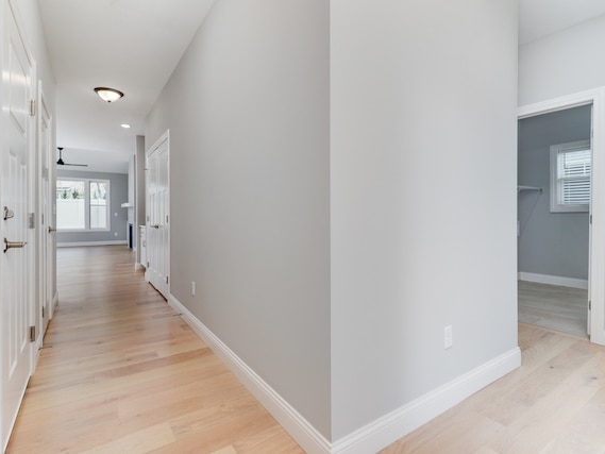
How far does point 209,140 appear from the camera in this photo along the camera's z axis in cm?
244

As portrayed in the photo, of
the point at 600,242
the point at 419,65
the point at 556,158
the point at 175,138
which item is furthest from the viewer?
the point at 556,158

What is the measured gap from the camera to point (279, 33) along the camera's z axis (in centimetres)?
157

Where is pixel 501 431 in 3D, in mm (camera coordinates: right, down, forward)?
(940, 967, 1508)

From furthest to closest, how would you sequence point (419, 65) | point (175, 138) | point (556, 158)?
point (556, 158)
point (175, 138)
point (419, 65)

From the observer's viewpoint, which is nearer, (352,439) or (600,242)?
(352,439)

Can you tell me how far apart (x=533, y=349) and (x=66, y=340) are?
12.2 ft

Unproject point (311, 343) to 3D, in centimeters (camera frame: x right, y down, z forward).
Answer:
(4, 50, 136)

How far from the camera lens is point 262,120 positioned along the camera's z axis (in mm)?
1717

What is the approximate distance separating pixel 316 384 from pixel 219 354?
1.18 m

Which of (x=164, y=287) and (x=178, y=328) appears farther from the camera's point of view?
(x=164, y=287)

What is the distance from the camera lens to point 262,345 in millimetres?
1739

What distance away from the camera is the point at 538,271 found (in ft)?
16.8

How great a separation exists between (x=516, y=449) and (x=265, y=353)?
3.98 feet

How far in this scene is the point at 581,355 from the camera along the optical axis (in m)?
2.34

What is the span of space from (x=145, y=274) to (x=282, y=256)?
15.4 ft

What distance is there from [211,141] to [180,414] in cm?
181

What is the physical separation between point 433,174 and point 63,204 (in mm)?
12265

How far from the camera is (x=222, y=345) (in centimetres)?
223

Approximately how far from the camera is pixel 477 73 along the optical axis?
188cm

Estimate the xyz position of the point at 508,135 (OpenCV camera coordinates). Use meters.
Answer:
(1.37, -0.61, 2.11)

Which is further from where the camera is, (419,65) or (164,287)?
(164,287)

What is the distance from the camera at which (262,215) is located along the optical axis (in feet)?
5.65
